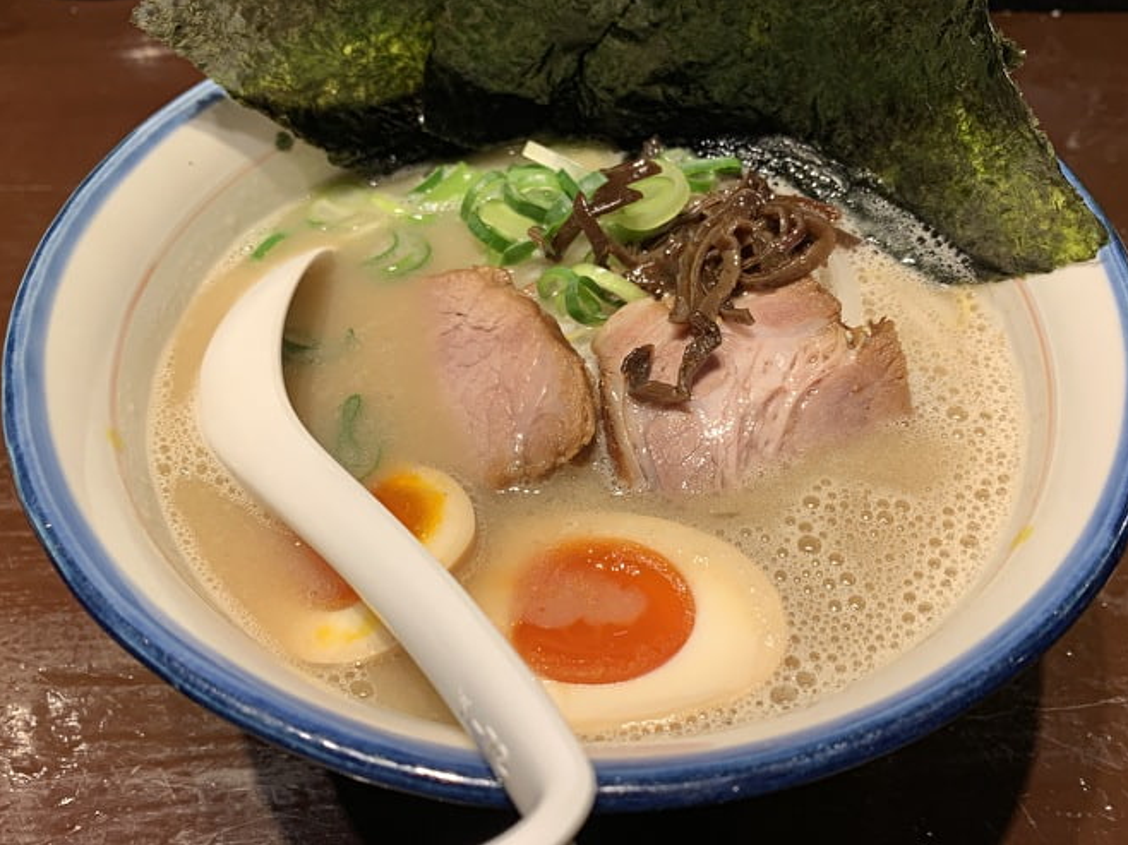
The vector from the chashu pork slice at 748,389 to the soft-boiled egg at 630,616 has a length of 6 cm.
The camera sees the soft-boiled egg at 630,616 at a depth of 25 cm.
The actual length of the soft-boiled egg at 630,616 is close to 6 cm.
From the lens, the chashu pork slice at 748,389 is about 29 cm away.
